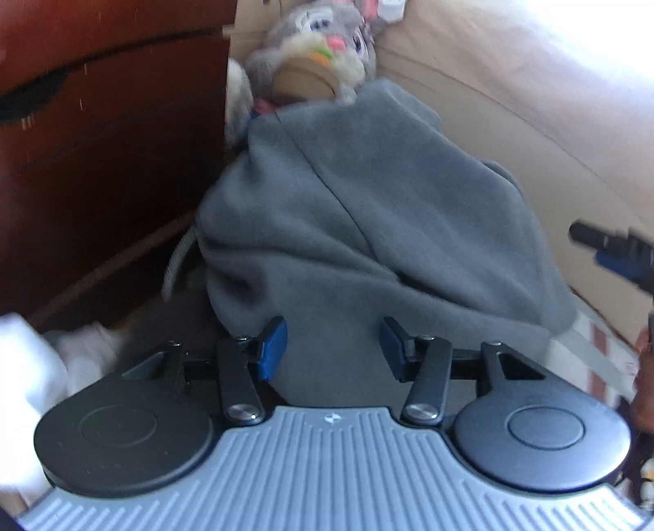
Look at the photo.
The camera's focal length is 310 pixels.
Pixel 146,228 or pixel 439,196, which one's closer?
Answer: Pixel 439,196
Pixel 491,392 or pixel 252,168, which one's closer?
Answer: Pixel 491,392
Pixel 466,79 or pixel 119,275, which one's closer?
Answer: Pixel 119,275
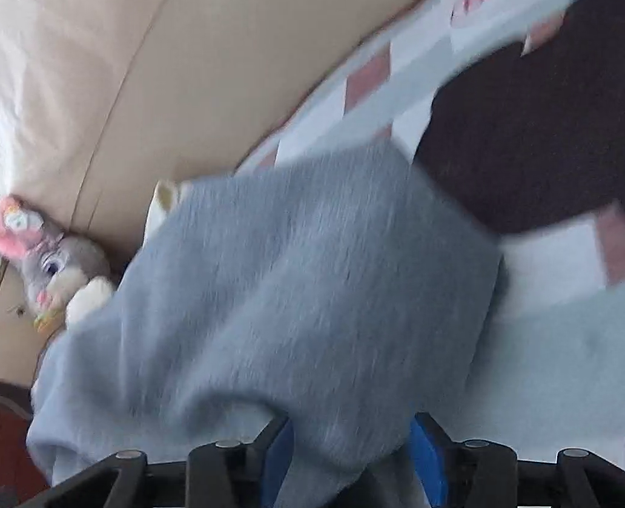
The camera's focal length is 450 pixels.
Pixel 548,255 or pixel 5,271, which one's closer?
Answer: Pixel 548,255
Pixel 512,201 or pixel 555,441, which one's closer?
Answer: Pixel 555,441
Pixel 556,106 or pixel 33,333, which one's closer?
Answer: Pixel 556,106
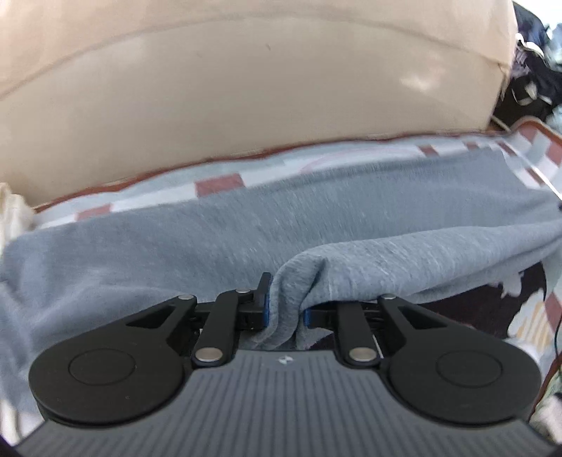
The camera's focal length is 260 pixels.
Pixel 344,145 or pixel 174,112, which one's closer?
Answer: Pixel 174,112
Pixel 139,95 or pixel 187,110, which one's closer?
Answer: Pixel 139,95
Pixel 373,33 or pixel 445,79, which one's closer?
Answer: Pixel 373,33
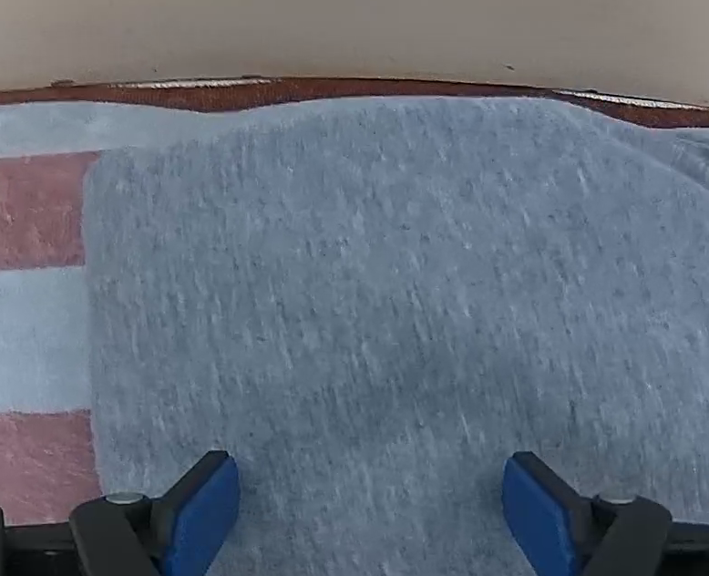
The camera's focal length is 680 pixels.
Pixel 4,255 or pixel 477,0, which one's closer?
Answer: Pixel 4,255
Pixel 416,432 or pixel 161,180, which one's closer?
Answer: Pixel 416,432
Pixel 570,452 or pixel 406,57, which one's closer?
Answer: Pixel 570,452
